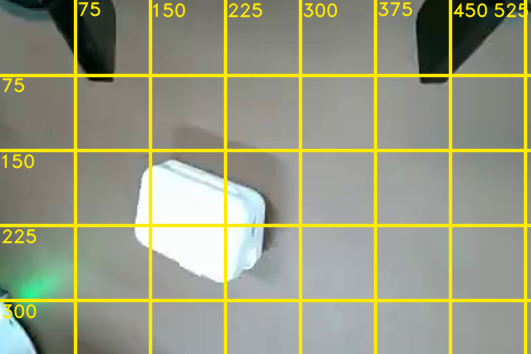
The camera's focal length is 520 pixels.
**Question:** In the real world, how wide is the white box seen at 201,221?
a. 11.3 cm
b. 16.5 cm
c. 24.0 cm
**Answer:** a. 11.3 cm

